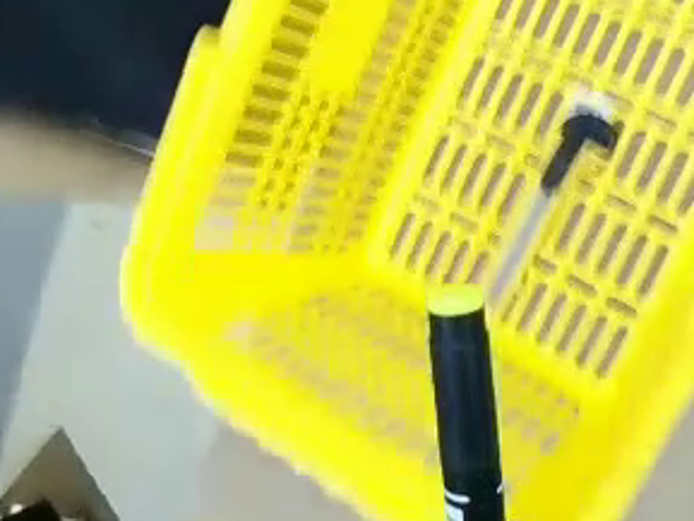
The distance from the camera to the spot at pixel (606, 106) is 49.4 cm.
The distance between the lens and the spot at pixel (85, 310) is 192.7 cm.
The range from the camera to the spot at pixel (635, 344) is 48.9 cm.
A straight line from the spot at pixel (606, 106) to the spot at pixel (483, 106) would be 7.9 cm long.
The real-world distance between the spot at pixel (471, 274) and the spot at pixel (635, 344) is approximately 11.1 cm.
